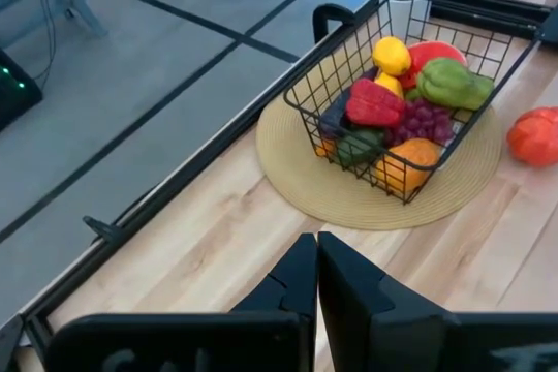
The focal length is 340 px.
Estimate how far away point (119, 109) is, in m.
2.11
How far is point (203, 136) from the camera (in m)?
1.83
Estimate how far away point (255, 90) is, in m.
1.95
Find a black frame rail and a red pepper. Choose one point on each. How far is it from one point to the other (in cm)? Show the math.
Black frame rail: pixel (510, 17), depth: about 59.0 cm
Red pepper: pixel (375, 106), depth: about 44.5 cm
Gap across the image: about 34.6 cm
Depth gap = 59.0 - 44.5 = 14.5 cm
Distance = sqrt(gap across the image^2 + depth gap^2) = sqrt(34.6^2 + 14.5^2) = 37.5 cm
